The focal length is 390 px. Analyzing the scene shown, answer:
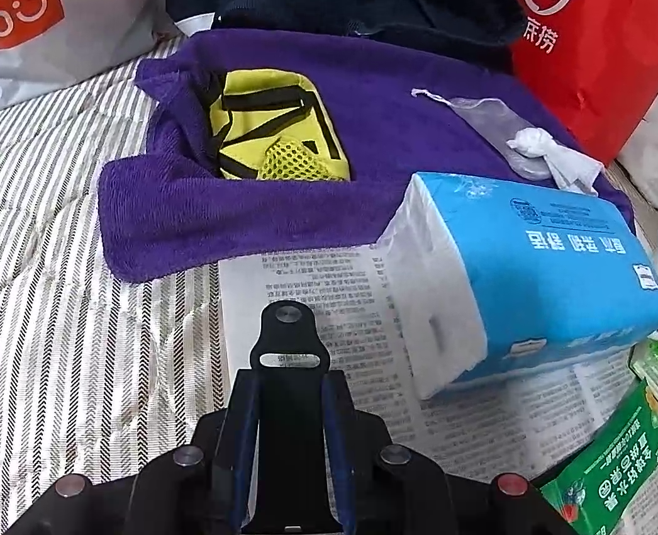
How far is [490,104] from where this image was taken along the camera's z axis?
33.3 centimetres

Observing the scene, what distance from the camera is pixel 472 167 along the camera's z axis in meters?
0.266

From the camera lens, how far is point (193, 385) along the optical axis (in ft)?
0.473

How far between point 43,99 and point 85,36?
0.223ft

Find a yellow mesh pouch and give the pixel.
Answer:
[277,129]

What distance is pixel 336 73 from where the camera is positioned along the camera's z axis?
0.307m

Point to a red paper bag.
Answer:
[604, 22]

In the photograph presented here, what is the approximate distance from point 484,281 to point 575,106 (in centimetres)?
31.2

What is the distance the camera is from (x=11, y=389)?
12.0cm

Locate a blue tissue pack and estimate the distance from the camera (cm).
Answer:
(535,274), 13.6 cm

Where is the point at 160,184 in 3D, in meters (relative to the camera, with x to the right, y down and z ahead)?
(-0.070, -0.036, 0.149)

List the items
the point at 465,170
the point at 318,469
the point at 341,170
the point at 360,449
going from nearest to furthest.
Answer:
the point at 360,449 < the point at 318,469 < the point at 341,170 < the point at 465,170

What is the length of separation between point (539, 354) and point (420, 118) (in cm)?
22.5

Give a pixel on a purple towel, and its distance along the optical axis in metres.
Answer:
(295, 161), 0.191 metres

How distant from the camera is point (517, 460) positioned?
0.484ft

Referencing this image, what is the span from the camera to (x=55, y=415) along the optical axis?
12.1cm

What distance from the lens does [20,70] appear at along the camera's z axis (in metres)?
0.214

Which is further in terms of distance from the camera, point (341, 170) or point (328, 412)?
point (341, 170)

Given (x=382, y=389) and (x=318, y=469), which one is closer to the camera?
(x=318, y=469)

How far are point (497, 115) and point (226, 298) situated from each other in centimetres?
30.2

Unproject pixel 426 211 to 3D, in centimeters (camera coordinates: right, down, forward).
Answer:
(4.0, -2.3, 15.6)
